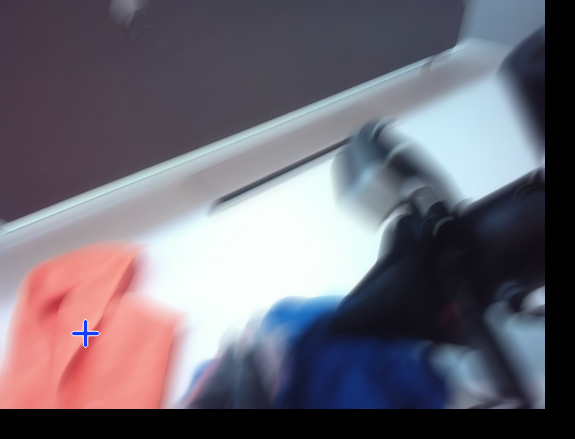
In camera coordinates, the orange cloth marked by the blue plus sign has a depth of 37.1 cm.
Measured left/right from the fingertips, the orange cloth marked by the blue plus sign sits 17.8 cm to the left.
